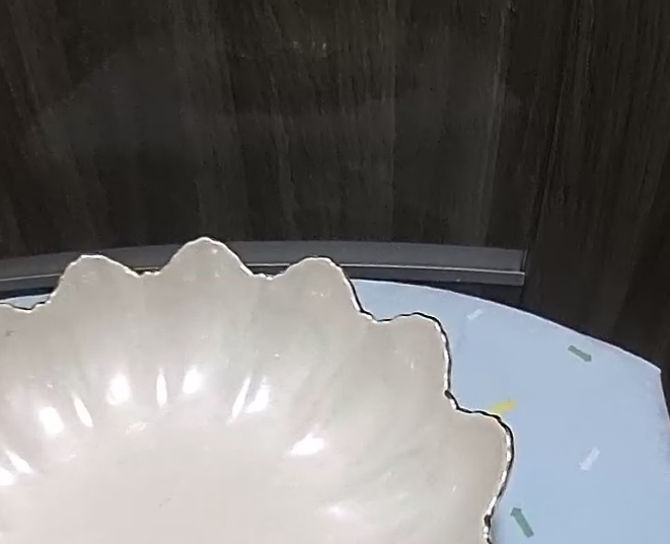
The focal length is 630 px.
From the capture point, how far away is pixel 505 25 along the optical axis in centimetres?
41.7

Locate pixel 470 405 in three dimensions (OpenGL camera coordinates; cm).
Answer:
(7.0, -6.7, -31.1)

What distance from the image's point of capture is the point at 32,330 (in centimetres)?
29.5

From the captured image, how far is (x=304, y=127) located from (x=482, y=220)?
0.533 feet

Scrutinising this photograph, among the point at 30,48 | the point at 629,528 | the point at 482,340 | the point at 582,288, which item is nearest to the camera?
the point at 629,528

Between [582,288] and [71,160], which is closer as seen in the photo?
[71,160]

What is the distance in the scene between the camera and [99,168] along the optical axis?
497mm

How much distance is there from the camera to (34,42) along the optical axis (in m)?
0.429

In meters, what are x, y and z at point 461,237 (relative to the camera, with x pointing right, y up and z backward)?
(0.106, 0.032, -0.523)

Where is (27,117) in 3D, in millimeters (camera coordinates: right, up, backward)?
(-245, 144, -467)

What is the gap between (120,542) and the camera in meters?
0.245

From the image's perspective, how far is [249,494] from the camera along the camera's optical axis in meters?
0.266

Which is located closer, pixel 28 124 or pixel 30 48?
pixel 30 48

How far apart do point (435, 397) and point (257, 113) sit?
29.7 centimetres

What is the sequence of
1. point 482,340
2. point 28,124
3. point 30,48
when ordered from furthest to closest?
point 28,124, point 30,48, point 482,340

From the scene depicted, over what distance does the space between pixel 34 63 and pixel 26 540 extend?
365mm

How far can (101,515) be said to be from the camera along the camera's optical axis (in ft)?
0.842

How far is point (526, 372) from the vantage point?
12.79 inches

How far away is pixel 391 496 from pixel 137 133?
1.182 feet

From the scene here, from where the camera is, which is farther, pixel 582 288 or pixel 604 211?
pixel 582 288

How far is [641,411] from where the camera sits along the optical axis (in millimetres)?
294

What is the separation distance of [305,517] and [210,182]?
320 millimetres
